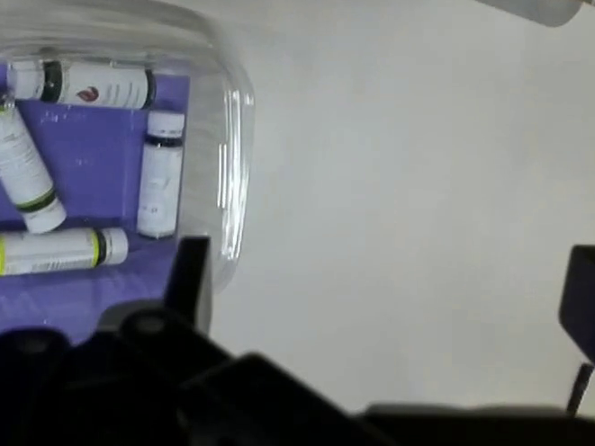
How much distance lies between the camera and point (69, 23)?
0.359 m

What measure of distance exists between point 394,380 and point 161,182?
0.359 meters

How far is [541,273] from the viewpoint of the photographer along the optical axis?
2.570ft

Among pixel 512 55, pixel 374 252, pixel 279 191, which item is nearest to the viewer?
pixel 279 191

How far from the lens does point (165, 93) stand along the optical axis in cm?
39.8

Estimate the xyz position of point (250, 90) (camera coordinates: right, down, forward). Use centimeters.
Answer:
(-3.2, -9.1, 44.9)

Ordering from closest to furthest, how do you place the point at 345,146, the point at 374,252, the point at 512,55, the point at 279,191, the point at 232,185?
the point at 232,185 < the point at 279,191 < the point at 345,146 < the point at 374,252 < the point at 512,55

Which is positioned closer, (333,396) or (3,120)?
(3,120)

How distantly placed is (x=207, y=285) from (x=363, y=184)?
1.368 feet

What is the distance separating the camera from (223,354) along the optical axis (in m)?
0.108

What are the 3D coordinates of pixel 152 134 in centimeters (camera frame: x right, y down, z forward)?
(-8.8, -5.4, 39.3)

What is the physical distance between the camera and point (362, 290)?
1.917ft

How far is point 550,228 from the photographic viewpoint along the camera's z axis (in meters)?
0.767

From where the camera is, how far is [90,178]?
0.390 meters

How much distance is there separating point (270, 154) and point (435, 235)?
22.3 cm

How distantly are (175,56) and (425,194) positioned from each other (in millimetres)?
289

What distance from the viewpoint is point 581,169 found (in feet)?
2.541

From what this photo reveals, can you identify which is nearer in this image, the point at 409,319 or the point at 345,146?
the point at 345,146

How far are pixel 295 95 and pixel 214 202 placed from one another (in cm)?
9.9

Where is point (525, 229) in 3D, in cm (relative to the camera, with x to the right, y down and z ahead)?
(24.7, 0.7, 73.2)

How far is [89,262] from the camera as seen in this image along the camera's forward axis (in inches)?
14.98

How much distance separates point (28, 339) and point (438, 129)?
52.3 cm

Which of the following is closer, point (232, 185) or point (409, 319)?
point (232, 185)
